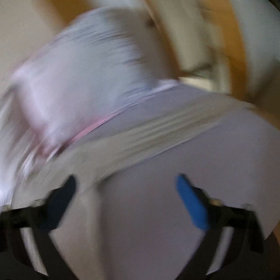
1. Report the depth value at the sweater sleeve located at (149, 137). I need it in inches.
~12 inches
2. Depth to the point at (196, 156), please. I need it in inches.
~9 inches
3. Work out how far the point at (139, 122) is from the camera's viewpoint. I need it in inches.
~14 inches
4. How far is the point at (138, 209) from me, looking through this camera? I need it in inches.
~8 inches
